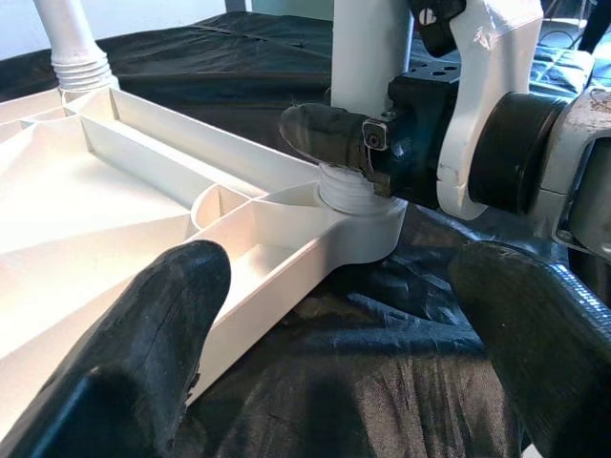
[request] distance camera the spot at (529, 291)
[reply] 3 in.
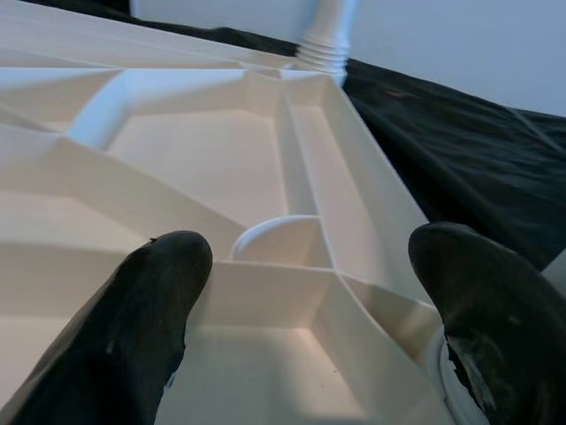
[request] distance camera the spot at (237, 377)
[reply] 5 in.
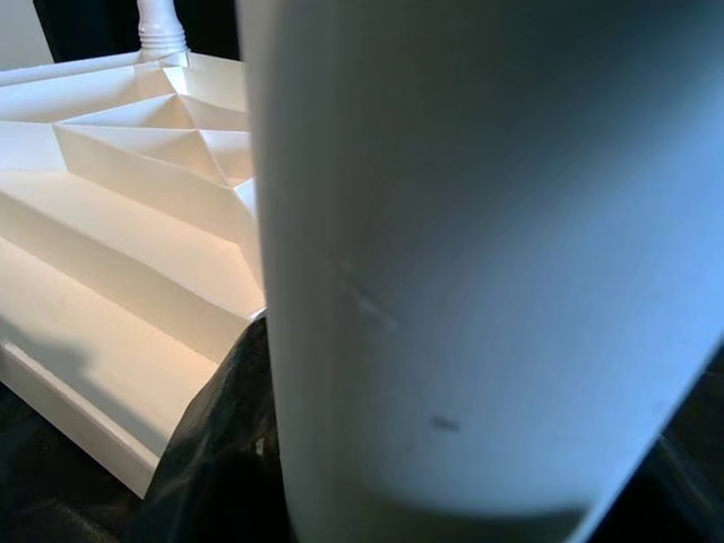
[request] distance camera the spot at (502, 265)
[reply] 2 in.
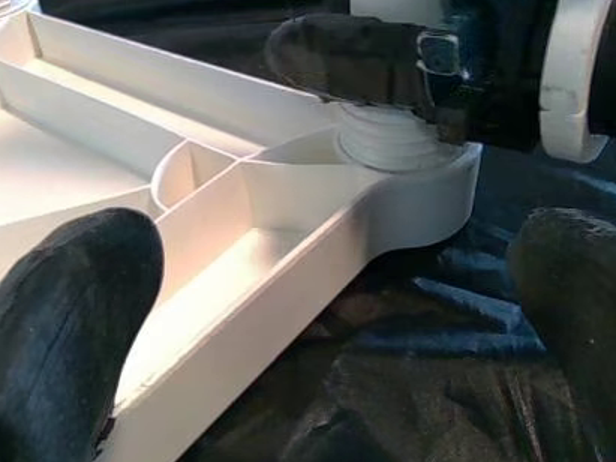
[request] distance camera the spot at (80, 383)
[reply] 3 in.
